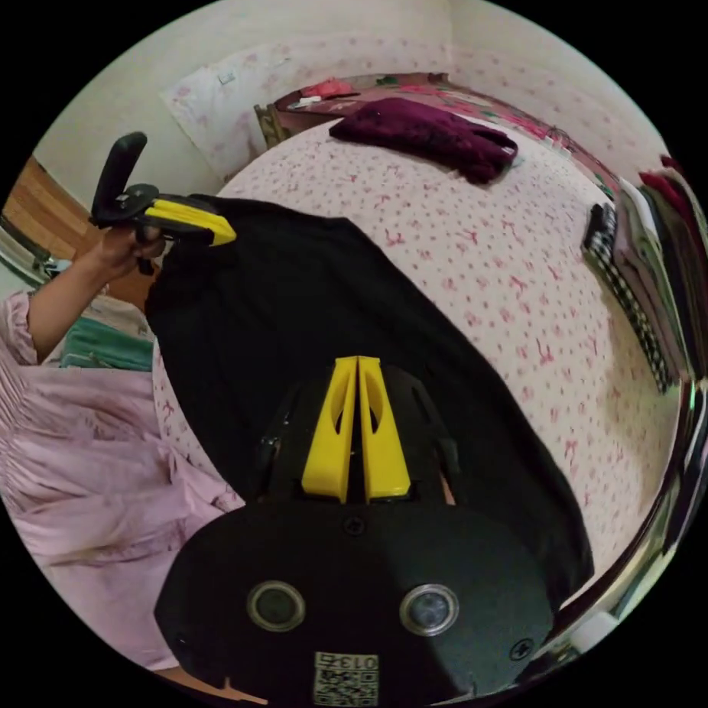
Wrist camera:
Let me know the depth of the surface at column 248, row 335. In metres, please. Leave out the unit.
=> 0.297
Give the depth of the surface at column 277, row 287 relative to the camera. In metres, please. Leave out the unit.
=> 0.312
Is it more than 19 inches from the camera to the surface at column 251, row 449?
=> No
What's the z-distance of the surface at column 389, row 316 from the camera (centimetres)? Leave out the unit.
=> 27.7
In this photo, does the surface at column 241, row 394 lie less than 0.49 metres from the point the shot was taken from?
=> Yes
